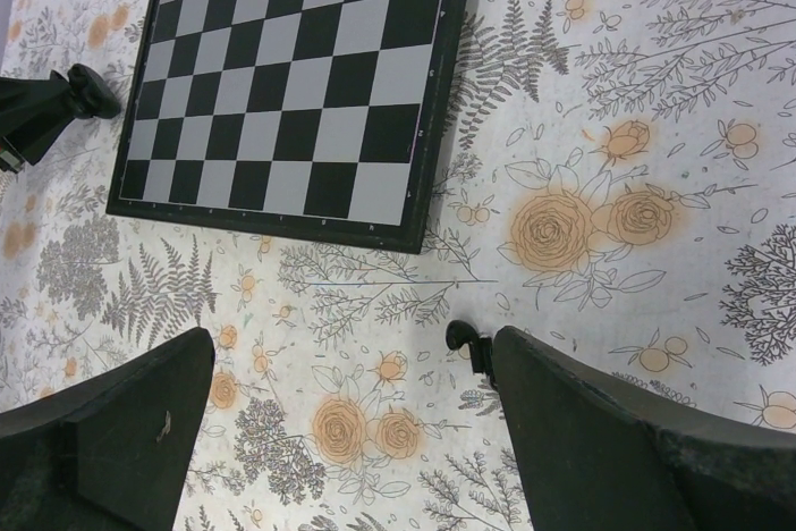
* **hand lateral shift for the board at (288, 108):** 0.045 m to the left
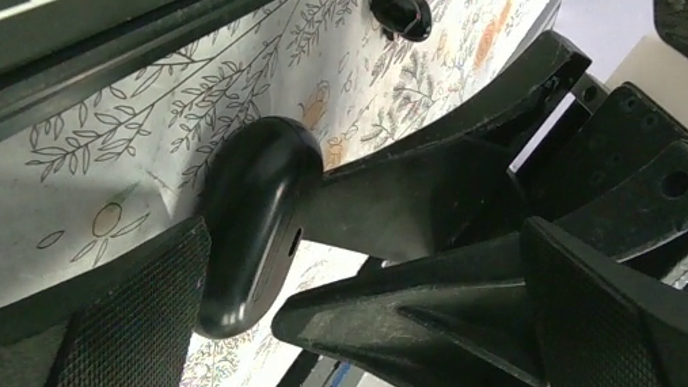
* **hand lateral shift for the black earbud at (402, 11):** 0.012 m to the right
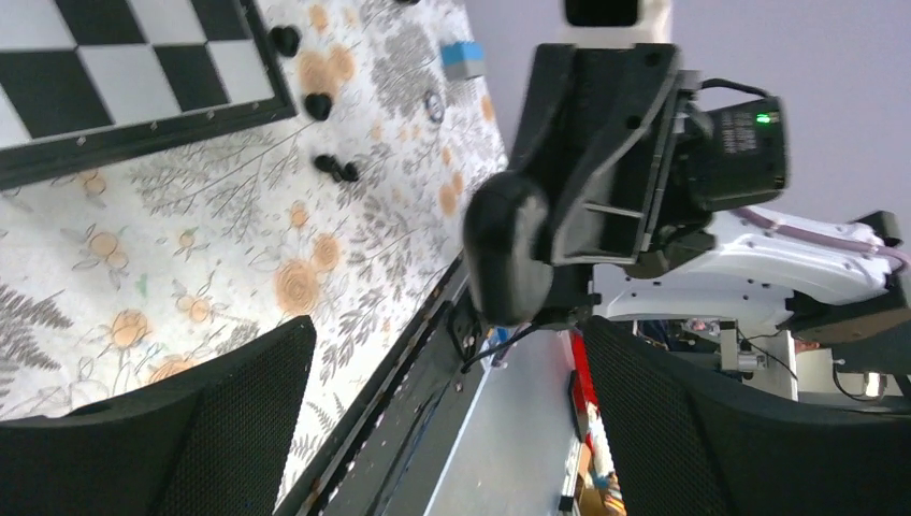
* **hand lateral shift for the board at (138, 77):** 0.159 m to the left
